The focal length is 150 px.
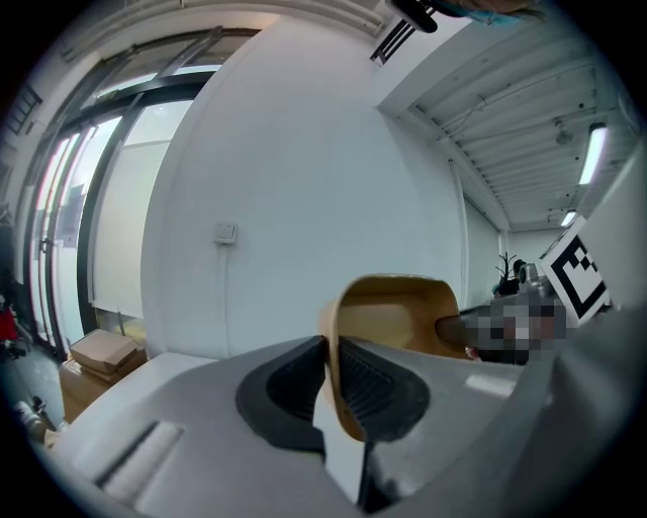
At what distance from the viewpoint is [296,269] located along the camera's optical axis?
621 millimetres

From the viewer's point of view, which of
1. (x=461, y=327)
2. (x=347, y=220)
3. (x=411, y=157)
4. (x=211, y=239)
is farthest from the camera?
(x=411, y=157)

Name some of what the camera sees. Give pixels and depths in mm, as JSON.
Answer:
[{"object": "container", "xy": [399, 314], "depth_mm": 155}]

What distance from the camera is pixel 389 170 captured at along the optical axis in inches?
33.17

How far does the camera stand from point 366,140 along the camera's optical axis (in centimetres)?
78.2

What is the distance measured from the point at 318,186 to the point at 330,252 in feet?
1.02

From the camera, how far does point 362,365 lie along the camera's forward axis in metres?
0.07

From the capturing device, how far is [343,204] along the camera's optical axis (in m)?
0.71

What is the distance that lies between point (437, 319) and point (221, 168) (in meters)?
0.81

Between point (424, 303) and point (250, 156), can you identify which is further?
point (250, 156)

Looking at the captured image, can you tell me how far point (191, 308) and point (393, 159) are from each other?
4.471ft

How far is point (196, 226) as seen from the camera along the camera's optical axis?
1.553 feet

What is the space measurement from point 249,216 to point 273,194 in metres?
0.14

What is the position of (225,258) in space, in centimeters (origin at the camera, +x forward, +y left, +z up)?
(51.9, 38.1, 0.9)

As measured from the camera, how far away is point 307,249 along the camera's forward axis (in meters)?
0.64

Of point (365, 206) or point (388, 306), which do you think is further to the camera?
point (365, 206)

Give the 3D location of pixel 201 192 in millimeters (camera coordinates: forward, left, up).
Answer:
(476, 494, 271)

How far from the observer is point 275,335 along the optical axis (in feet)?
1.89
